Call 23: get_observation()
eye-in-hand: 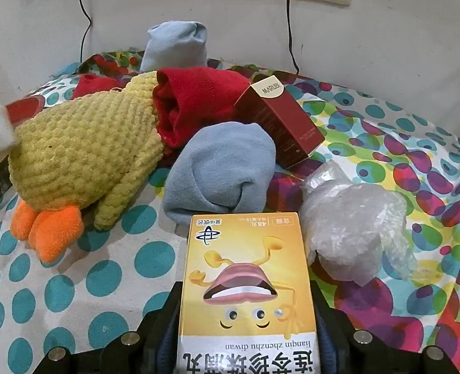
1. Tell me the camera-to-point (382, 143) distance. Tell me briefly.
It's about 8.2 inches away.
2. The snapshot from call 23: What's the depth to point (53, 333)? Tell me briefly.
Point (53, 333) sits about 4.1 inches away.
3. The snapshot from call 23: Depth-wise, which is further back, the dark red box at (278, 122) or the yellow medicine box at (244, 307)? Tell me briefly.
The dark red box lies farther out.
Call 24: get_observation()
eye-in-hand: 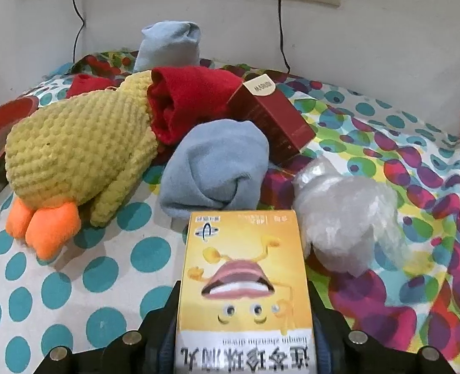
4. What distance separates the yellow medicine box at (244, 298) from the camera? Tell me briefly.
About 3.6 inches.
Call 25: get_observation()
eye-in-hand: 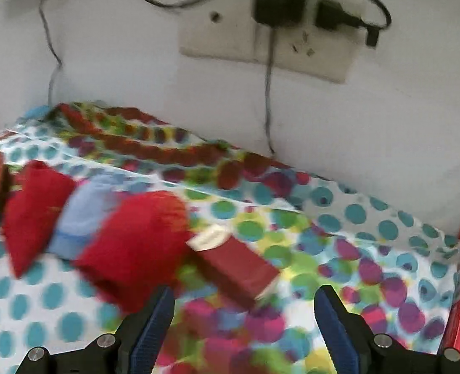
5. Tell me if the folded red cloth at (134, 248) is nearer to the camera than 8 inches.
Yes.
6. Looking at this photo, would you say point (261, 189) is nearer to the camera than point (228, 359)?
No.
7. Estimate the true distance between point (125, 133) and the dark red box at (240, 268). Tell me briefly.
Estimated: 10.8 inches.
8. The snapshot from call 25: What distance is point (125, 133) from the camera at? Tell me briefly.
Somewhere near 13.5 inches.
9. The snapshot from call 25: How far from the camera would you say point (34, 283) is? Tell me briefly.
Approximately 6.4 inches.
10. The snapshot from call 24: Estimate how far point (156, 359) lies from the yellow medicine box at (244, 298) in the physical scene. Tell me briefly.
About 1.6 inches apart.
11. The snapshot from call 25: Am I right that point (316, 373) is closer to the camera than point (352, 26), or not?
Yes.
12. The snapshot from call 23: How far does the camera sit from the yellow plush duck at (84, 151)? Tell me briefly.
I'd estimate 4.8 inches.
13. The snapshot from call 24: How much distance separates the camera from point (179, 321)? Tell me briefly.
It's about 3.4 inches away.
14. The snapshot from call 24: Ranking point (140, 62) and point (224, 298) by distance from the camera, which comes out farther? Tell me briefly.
Looks like point (140, 62).
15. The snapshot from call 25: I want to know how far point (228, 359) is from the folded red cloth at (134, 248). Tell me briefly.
About 3.5 inches, straight-line.
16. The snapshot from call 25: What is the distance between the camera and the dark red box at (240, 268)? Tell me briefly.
Maybe 6.2 inches.
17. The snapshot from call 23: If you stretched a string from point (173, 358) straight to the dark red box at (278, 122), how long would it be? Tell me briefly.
I'd say 5.7 inches.
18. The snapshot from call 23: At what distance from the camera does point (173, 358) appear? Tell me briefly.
It's about 3.0 inches away.
